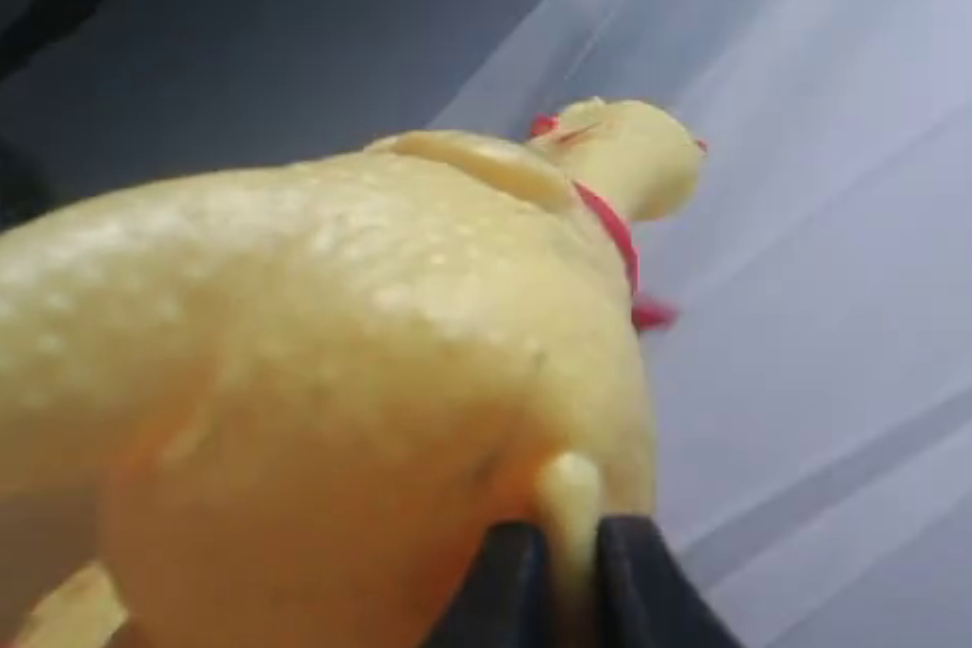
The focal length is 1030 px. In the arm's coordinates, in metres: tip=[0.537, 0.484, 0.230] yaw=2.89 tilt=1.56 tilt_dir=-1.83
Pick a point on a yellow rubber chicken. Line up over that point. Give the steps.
Yellow rubber chicken: pixel (314, 404)
Going straight down, the gripper lands at: (575, 612)
Gap right in the image ≈ -0.036 m
Gap up in the image ≈ 0.008 m
Image right, in the arm's axes = (cos(yaw), sin(yaw)) = (cos(2.89), sin(2.89)) = (-0.969, 0.249)
Image up, in the arm's axes = (-sin(yaw), cos(yaw)) = (-0.249, -0.969)
Move = gap right × image right + gap up × image up = -0.036 × (-0.969, 0.249) + 0.008 × (-0.249, -0.969) = (0.033, -0.017) m
New position = tip + move = (0.537, 0.484) + (0.033, -0.017) = (0.570, 0.467) m
Distance to move = √(0.033² + (-0.017)²) = 0.037 m
Lined up before moving (within 0.02 m)? 0.037 ≥ 0.02, so no
